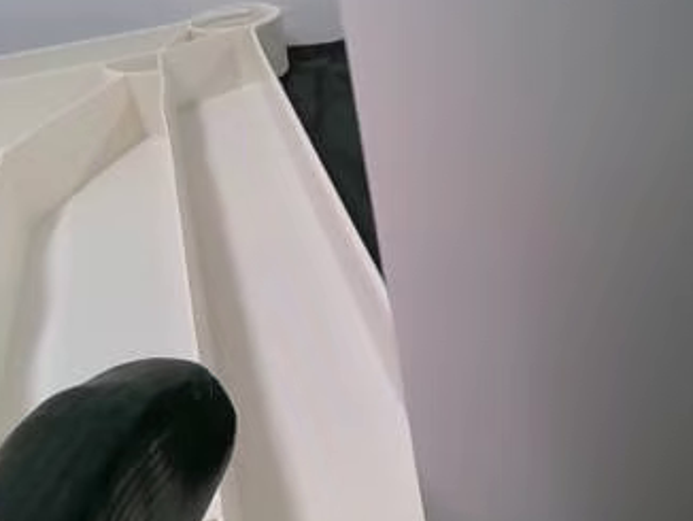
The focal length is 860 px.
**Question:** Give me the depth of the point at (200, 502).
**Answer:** About 8.1 cm

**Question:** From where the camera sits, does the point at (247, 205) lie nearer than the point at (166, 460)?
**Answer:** No

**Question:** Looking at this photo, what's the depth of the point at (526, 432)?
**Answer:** About 5.2 cm

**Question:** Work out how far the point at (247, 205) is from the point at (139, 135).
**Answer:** About 11.2 cm

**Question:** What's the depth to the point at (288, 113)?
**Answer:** About 38.3 cm

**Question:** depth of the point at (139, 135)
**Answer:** About 42.0 cm

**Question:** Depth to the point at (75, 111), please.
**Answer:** About 38.6 cm

